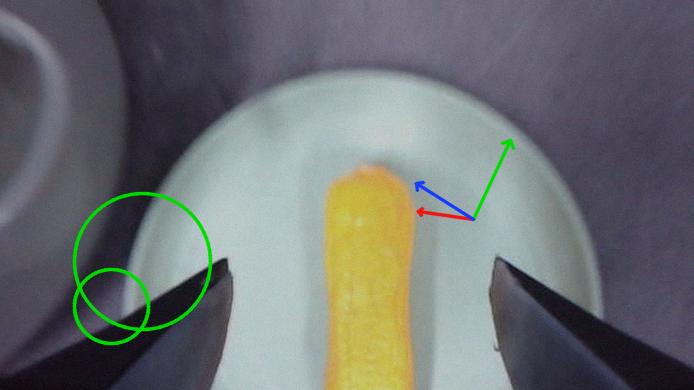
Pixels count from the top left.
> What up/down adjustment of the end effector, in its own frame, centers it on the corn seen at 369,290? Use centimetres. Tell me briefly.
Should be 5.5 cm down.
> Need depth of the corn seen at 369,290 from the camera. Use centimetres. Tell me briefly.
Maybe 22.3 cm.
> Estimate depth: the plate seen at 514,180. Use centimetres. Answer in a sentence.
It's 25.4 cm away.
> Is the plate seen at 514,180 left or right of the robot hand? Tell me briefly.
Right, that's it.
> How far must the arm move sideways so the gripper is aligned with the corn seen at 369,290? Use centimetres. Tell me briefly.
Around 0.3 cm right.
